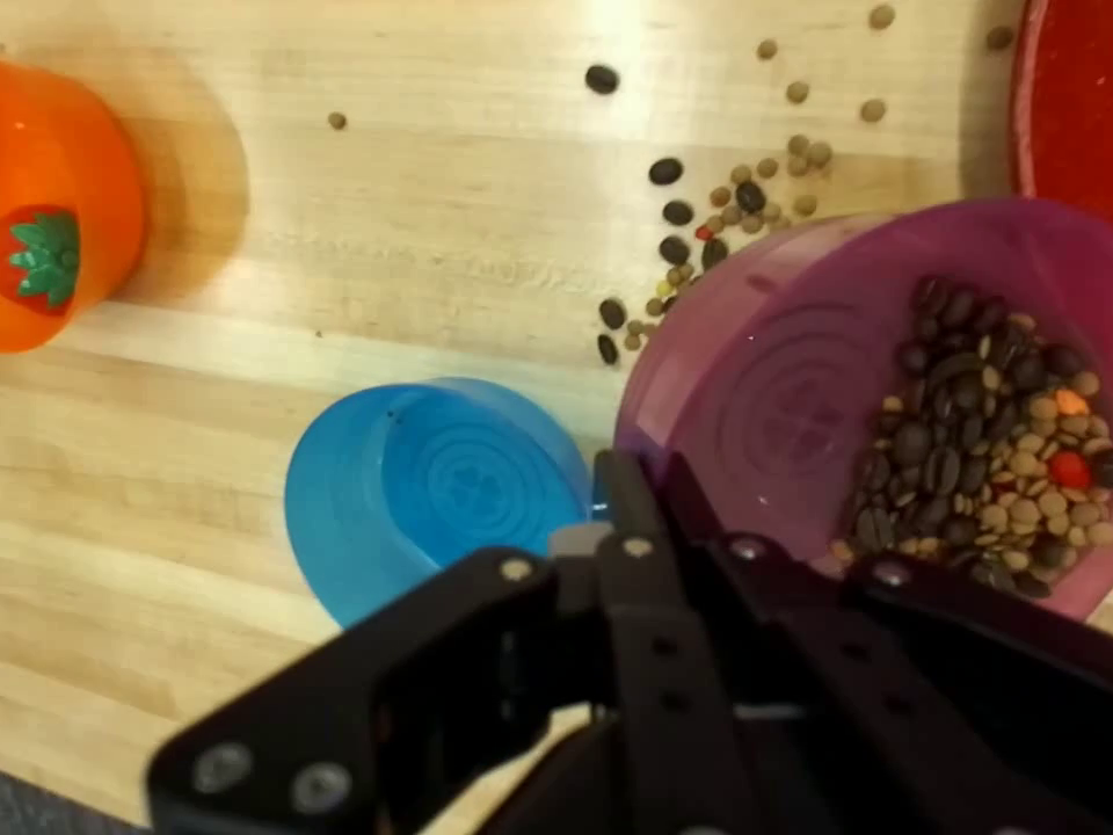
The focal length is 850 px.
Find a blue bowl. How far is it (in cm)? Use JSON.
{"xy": [458, 476], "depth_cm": 33.8}
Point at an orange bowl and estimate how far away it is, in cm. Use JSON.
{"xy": [63, 151], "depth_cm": 30.3}
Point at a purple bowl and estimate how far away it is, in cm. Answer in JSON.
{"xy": [794, 393], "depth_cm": 19.9}
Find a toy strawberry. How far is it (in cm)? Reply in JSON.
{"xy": [38, 258], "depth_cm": 32.5}
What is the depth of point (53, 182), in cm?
35.9
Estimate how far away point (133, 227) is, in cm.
34.1
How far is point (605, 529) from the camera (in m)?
0.144
